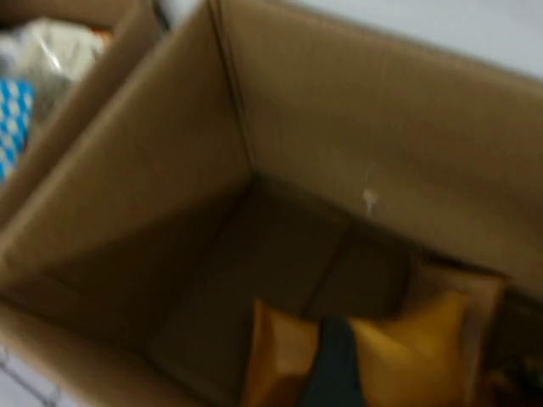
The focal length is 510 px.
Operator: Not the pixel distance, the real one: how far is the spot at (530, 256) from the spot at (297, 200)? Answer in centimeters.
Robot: 15.3 centimeters
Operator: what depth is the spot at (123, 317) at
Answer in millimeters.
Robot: It's about 293 millimeters away.
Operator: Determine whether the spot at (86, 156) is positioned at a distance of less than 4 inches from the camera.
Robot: no
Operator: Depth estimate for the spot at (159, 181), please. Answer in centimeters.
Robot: Close to 25.8 centimeters.
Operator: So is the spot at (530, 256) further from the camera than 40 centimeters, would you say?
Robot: no
